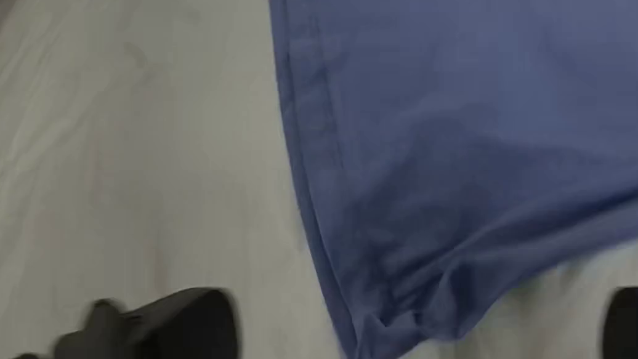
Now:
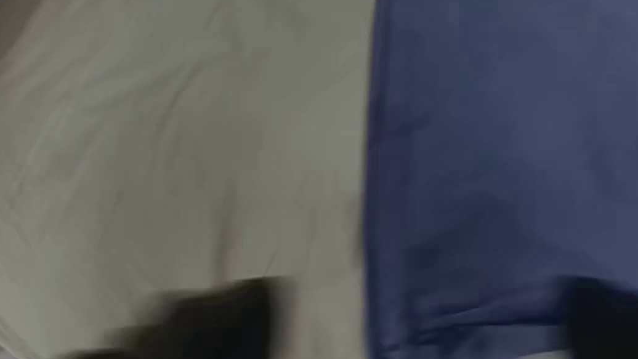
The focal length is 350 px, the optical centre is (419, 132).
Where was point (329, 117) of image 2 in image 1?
[238, 94]
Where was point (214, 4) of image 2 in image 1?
[113, 33]
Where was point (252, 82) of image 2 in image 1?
[158, 89]
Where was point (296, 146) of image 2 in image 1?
[210, 135]
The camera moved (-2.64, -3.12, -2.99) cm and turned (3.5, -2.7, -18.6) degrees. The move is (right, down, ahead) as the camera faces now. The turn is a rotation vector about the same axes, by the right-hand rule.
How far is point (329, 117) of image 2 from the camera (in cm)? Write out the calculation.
In image 1: (238, 94)
Lens distortion: too large to triangulate
Depth ~ 21.5 cm
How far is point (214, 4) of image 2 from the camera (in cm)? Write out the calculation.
In image 1: (113, 33)
Lens distortion: too large to triangulate
Depth ~ 25.1 cm
